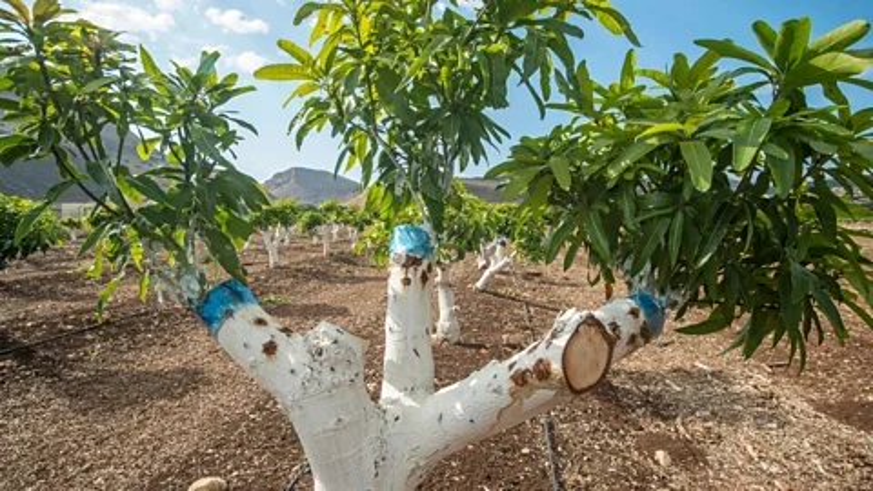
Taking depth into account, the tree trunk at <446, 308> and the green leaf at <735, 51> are three hundred forty-nine centimetres apart.
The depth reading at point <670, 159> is one hundred twenty centimetres.
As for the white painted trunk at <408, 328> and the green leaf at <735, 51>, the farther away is the white painted trunk.
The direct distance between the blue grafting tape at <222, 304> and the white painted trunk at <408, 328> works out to forty-five centimetres.
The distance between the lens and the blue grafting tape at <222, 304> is one hundred twenty-seven centimetres.
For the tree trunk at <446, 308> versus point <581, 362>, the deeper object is the tree trunk at <446, 308>.
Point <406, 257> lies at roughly one hundred thirty-one centimetres from the camera.
